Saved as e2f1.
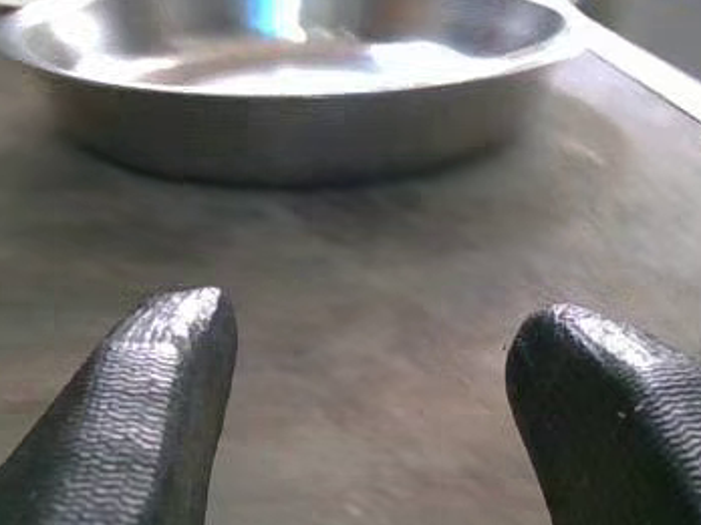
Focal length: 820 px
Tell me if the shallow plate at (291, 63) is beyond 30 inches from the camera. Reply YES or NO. NO
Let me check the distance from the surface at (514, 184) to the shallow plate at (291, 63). 5.2 inches
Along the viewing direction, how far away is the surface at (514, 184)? 8.8 inches
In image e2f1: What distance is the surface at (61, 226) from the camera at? 7.8 inches
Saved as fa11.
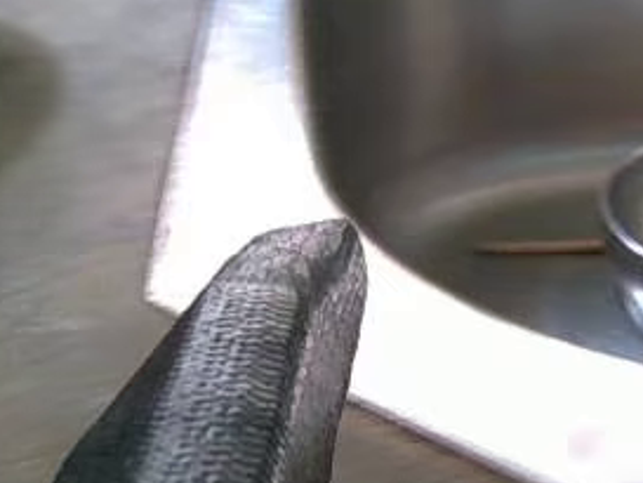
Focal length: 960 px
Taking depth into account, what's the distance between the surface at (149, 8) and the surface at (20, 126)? 3.3 inches
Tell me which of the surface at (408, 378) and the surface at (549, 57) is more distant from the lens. The surface at (549, 57)
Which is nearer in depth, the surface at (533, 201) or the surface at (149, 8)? The surface at (149, 8)
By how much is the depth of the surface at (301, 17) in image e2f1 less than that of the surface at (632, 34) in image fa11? 8.0 inches
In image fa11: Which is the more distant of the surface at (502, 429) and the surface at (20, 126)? The surface at (20, 126)
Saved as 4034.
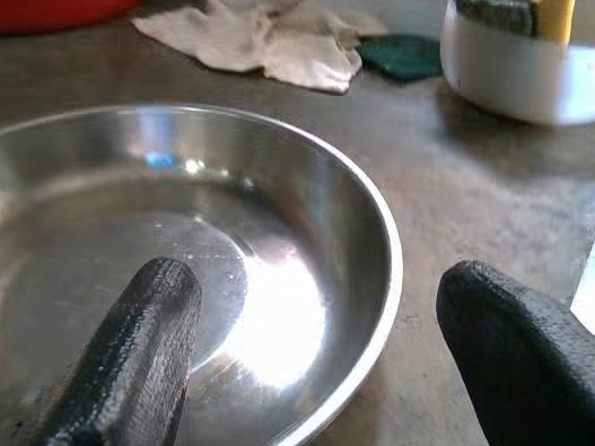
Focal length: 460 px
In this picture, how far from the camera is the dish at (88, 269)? 6.9 inches
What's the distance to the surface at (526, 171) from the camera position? 10.1 inches
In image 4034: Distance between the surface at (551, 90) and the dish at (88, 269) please 10.4 inches
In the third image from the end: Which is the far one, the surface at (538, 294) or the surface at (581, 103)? The surface at (581, 103)
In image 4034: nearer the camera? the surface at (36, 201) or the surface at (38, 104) The surface at (36, 201)
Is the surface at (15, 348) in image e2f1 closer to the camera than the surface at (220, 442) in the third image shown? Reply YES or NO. NO
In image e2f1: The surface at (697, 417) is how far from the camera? 2.8 inches
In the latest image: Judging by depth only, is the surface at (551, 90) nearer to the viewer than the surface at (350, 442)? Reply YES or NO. NO
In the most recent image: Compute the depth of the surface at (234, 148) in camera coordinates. 8.3 inches
